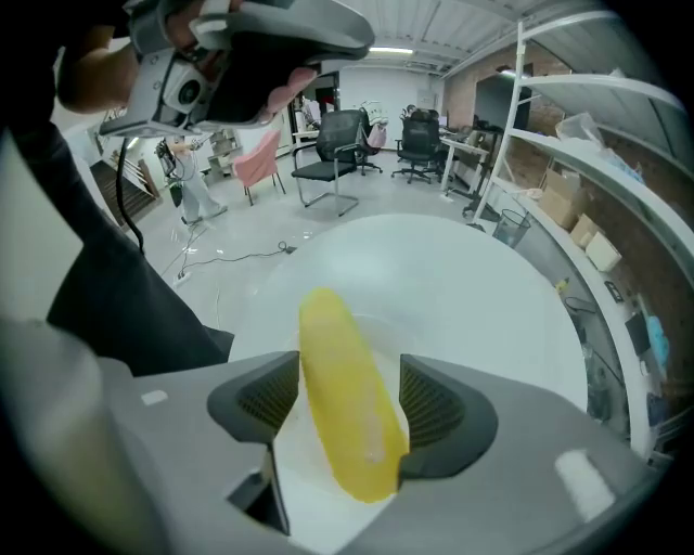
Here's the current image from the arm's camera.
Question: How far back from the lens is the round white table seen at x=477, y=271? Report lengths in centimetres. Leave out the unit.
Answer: 22.7

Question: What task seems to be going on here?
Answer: The gripper seems to be picking up or placing a yellow, corn-like item at the table.

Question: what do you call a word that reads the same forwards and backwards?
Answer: It's called a palindrome, like "level".

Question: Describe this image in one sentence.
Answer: A gripper holds a long yellow item over a round white table in a workshop-like office with chairs, shelving and another handheld device at the upper left.

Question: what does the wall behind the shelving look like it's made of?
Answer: Brown brick

